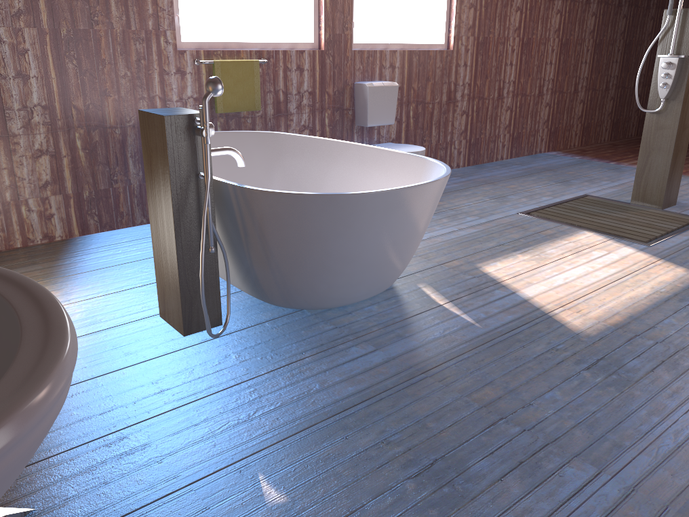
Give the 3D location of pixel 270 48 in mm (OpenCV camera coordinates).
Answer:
(-562, -1604, 4598)

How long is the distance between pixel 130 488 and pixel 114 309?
1335 millimetres

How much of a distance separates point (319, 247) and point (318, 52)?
2.75m

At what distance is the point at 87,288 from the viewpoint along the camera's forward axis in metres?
3.15

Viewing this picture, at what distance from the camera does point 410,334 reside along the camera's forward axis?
269 centimetres

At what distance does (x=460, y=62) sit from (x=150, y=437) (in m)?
4.95

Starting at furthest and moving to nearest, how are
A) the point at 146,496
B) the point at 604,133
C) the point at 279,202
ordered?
the point at 604,133
the point at 279,202
the point at 146,496

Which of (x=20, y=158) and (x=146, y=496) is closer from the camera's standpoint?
(x=146, y=496)

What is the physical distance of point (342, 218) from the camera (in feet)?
8.17

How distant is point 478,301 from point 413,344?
601mm

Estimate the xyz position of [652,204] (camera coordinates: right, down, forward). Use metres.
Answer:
(2.46, -0.43, 4.81)

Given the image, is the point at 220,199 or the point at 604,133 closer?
the point at 220,199

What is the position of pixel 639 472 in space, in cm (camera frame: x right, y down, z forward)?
(90, 65, 184)

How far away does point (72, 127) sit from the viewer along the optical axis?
3796mm

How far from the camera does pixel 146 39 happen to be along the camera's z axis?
3934mm

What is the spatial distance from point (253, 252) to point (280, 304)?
317 millimetres

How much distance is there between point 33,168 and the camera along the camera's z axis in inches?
146

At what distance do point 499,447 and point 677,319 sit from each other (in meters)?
1.46

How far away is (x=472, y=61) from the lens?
597cm

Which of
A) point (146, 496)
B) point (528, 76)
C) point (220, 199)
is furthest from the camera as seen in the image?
point (528, 76)

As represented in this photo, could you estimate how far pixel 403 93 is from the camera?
217 inches

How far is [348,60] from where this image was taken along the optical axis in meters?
5.01

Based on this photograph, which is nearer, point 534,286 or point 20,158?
point 534,286
